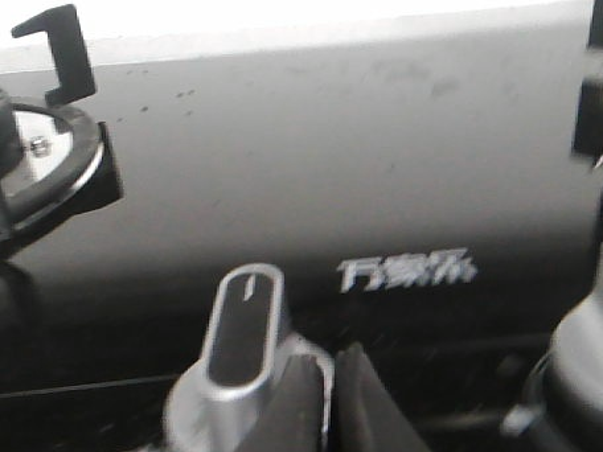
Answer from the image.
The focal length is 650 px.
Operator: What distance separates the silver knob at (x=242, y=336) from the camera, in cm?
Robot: 15
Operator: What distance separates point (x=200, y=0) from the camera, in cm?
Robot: 55
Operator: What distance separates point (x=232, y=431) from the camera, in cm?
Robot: 14
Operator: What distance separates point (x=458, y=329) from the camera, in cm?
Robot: 20
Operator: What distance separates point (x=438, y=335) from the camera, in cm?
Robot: 20
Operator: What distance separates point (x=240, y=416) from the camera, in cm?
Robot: 14
